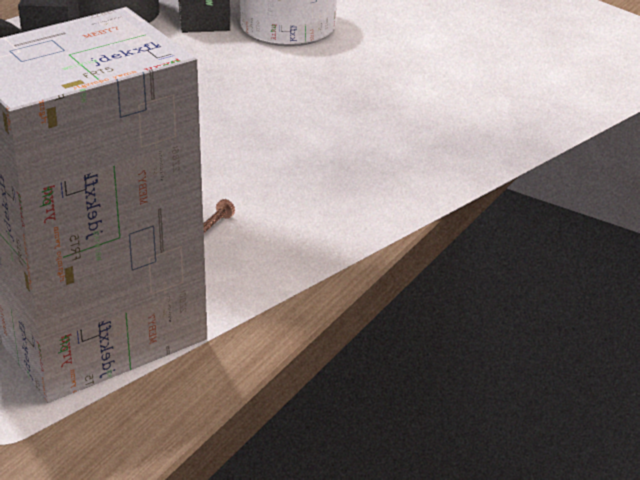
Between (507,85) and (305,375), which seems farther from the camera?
(507,85)

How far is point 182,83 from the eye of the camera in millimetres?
580

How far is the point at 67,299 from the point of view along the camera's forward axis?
601 millimetres

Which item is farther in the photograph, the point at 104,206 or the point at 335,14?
the point at 335,14

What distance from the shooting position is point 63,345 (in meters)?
0.613

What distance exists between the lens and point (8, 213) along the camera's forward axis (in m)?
0.580

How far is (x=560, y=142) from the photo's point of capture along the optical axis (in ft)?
2.791

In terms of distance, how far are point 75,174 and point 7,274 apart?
0.247 ft

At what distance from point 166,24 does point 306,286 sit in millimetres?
359

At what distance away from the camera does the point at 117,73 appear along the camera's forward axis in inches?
22.16

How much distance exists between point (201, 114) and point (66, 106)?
32.6 cm

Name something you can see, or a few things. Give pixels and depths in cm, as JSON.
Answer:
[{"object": "bolt", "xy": [221, 212], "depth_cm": 75.8}]

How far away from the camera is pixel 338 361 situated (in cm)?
202.5

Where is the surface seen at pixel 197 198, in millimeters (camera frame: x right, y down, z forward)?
(-59, -20, 618)

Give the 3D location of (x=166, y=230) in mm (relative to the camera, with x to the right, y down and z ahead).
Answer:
(-74, -5, 616)

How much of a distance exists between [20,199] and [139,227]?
6.6 cm

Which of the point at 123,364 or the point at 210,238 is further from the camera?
the point at 210,238

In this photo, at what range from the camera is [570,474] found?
5.992 feet
